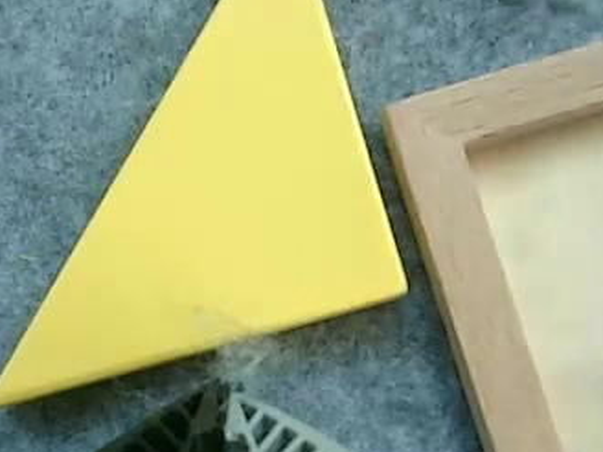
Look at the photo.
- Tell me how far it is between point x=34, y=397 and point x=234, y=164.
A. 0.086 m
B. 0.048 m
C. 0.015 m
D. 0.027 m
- B.
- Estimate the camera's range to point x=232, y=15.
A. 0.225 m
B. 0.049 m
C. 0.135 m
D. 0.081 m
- C.
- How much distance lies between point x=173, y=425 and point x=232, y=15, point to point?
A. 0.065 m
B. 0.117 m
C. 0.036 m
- A.
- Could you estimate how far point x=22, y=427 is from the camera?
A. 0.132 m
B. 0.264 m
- A.
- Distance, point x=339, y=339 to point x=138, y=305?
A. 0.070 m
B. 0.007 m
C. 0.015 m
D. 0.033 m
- D.
